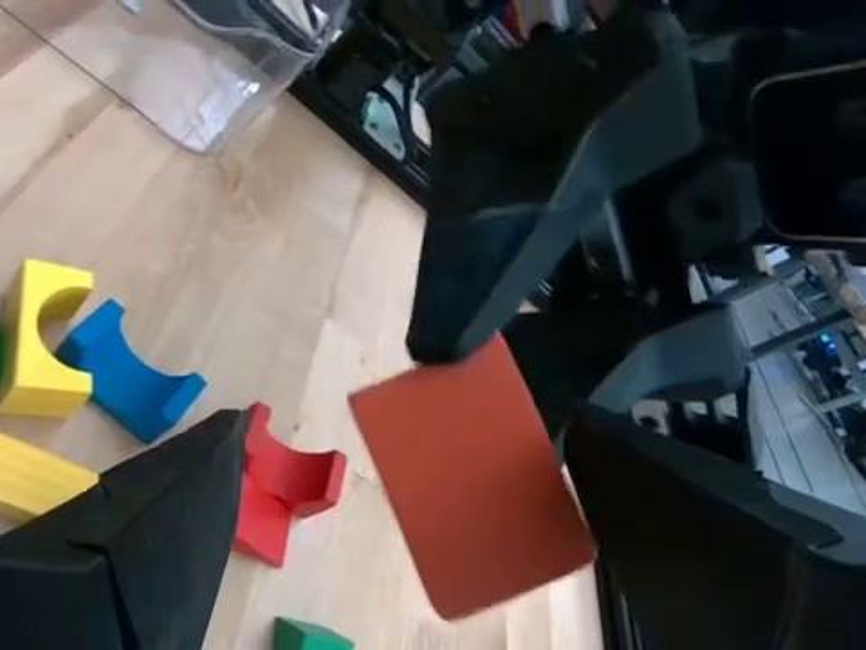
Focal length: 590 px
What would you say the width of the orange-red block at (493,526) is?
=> about 3.0 cm
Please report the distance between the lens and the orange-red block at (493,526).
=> about 10.0 cm
